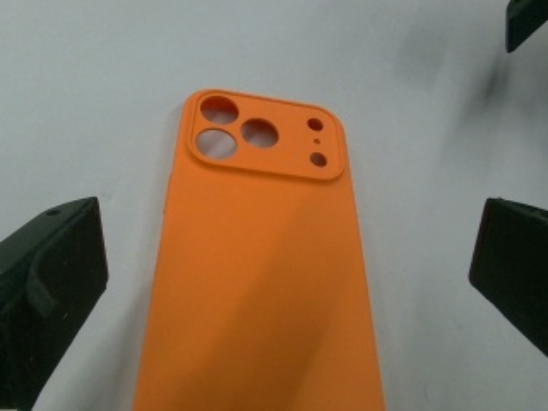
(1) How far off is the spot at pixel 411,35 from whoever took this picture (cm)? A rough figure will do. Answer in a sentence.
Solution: From where the picture was taken, the spot at pixel 411,35 is about 25 cm away.
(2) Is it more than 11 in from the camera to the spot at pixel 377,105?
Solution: No
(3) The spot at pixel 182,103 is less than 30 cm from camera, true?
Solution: Yes
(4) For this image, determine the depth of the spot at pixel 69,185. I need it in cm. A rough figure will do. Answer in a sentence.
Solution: The spot at pixel 69,185 is at a depth of 14 cm.
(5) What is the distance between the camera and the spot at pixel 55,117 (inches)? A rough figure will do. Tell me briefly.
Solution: The spot at pixel 55,117 sits 6 in from the camera.
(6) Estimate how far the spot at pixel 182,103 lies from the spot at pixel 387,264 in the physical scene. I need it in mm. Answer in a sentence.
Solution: Measured in 3D, the distance from the spot at pixel 387,264 to the spot at pixel 182,103 is 117 mm.
